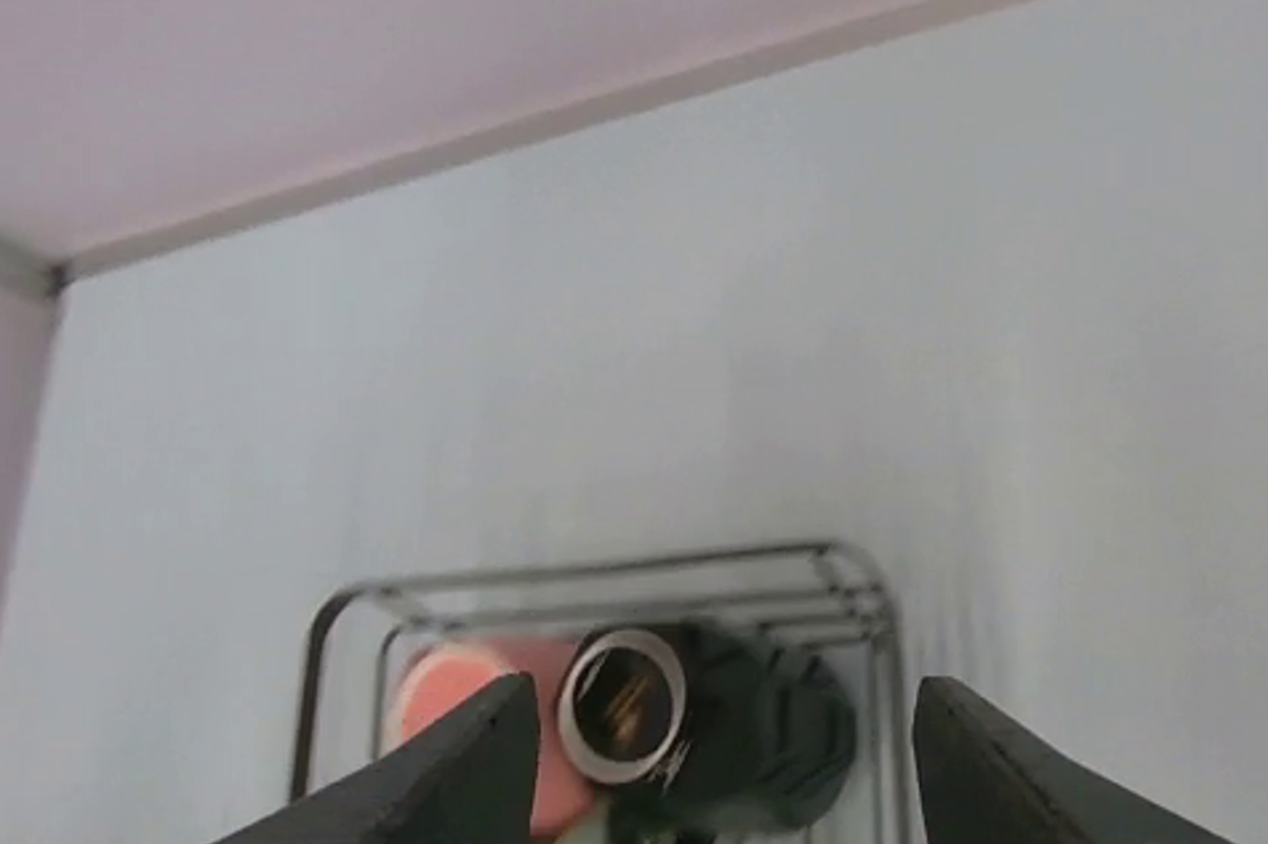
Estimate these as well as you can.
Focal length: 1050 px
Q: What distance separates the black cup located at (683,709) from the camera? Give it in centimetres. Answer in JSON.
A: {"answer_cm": 32.8}
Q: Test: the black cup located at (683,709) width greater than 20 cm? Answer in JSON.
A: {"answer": false}
